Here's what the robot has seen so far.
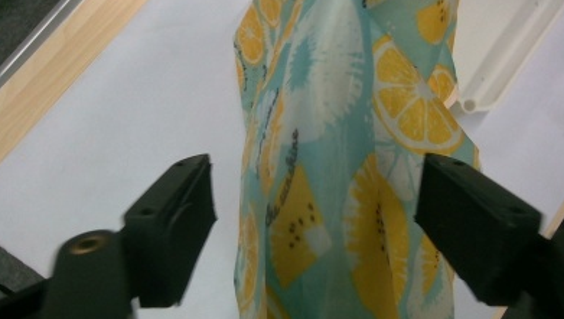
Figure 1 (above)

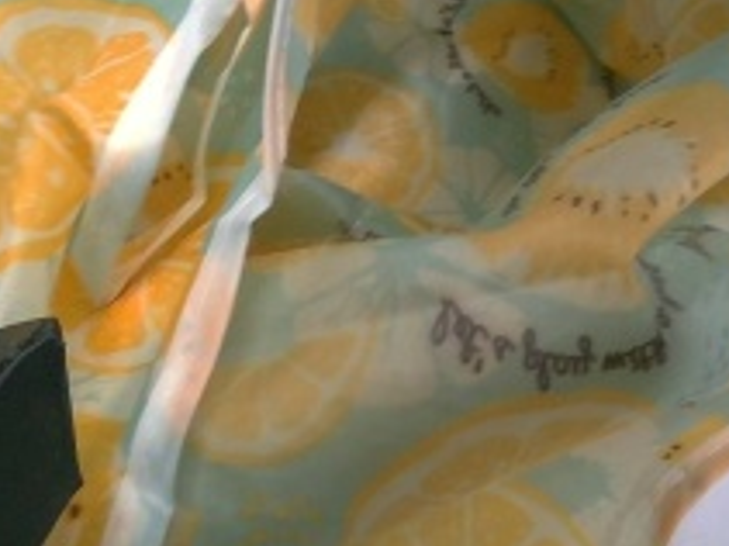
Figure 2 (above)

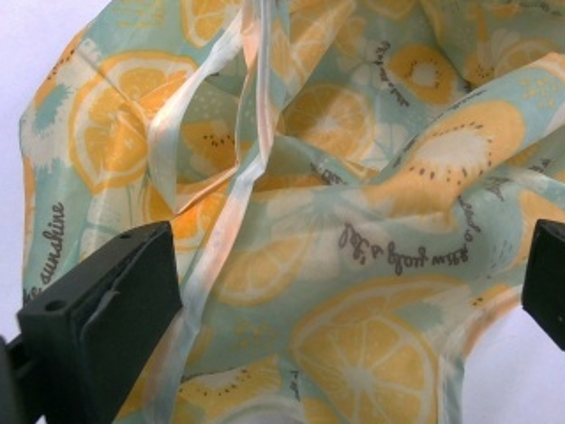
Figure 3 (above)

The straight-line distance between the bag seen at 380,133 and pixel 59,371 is 0.192m.
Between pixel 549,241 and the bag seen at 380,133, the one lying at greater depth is the bag seen at 380,133.
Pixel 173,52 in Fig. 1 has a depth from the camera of 0.346m.
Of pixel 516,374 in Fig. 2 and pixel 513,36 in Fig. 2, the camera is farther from pixel 513,36 in Fig. 2.
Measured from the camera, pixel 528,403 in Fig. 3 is 0.185m away.
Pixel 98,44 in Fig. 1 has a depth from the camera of 0.355m.
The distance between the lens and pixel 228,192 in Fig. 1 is 0.330m.
